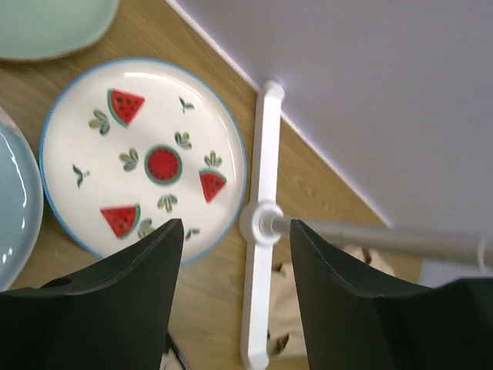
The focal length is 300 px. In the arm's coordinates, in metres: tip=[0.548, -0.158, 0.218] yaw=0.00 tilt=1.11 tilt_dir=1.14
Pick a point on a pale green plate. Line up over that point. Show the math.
Pale green plate: at (38, 28)
Spot straight below the gripper: (123, 220)
Gap right in the image ≈ -0.073 m
Gap up in the image ≈ 0.158 m
Image right, in the arm's axes = (cos(yaw), sin(yaw)) = (cos(0.00), sin(0.00)) = (1.000, 0.000)
Image up, in the arm's axes = (-sin(yaw), cos(yaw)) = (0.000, 1.000)
Move = gap right * image right + gap up * image up = -0.073 * (1.000, 0.000) + 0.158 * (0.000, 1.000) = (-0.073, 0.158) m
Goal = tip + move = (0.548, -0.158) + (-0.073, 0.158) = (0.475, 0.000) m
Length of the move = sqrt((-0.073)^2 + 0.158^2) = 0.174 m
Lined up already (within 0.02 m)? 0.174 >= 0.02, so no
